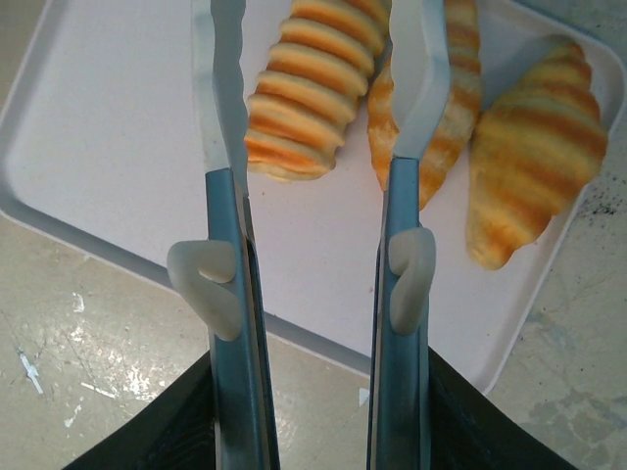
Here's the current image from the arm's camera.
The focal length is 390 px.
Q: Seen from the wrist camera, if the gripper carried a box over to the croissant at pixel [541, 139], which way would the gripper move, left or right?
A: right
Q: The croissant at pixel [541, 139] would end up on which side, right or left, if the picture were turned through 180°?
A: left
